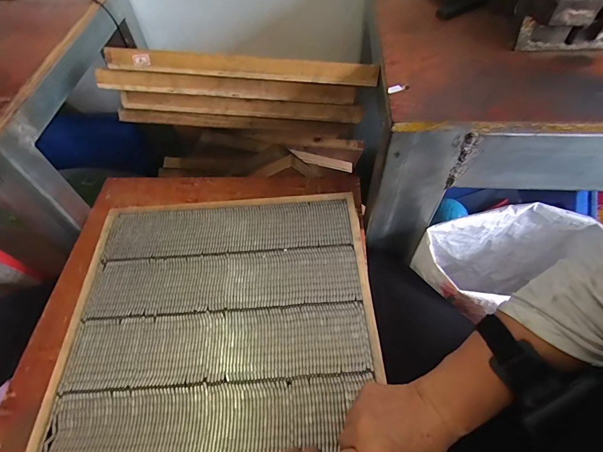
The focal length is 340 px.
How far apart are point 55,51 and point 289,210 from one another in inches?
17.55

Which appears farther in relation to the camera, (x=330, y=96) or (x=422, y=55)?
(x=330, y=96)

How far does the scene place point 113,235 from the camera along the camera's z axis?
20.78 inches

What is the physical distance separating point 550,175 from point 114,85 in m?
0.642

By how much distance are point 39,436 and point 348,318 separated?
375 millimetres

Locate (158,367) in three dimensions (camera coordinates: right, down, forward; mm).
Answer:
(-175, 174, 412)

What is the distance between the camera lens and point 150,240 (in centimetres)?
51.9

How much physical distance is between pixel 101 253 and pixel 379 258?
45.1cm

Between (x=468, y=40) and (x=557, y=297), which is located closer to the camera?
(x=557, y=297)

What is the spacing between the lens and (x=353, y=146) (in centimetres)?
84.7

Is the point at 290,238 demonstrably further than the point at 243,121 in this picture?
No

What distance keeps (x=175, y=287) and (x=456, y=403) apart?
366 mm

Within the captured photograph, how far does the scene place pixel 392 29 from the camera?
0.494 m

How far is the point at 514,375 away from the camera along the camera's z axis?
0.273 meters

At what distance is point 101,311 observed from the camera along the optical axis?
1.486 ft

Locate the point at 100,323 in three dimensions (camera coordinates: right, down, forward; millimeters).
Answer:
(-266, 129, 445)

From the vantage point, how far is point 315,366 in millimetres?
405

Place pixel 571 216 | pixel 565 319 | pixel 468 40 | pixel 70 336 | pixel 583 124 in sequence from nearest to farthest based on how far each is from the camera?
1. pixel 565 319
2. pixel 583 124
3. pixel 70 336
4. pixel 468 40
5. pixel 571 216

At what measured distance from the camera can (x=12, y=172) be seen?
1.584 ft

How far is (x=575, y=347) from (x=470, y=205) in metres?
0.643

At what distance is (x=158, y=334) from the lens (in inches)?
17.16

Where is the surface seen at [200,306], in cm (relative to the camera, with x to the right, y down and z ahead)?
(-13.6, 10.8, 45.4)

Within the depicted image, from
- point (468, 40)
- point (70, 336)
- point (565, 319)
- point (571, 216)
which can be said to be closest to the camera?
point (565, 319)
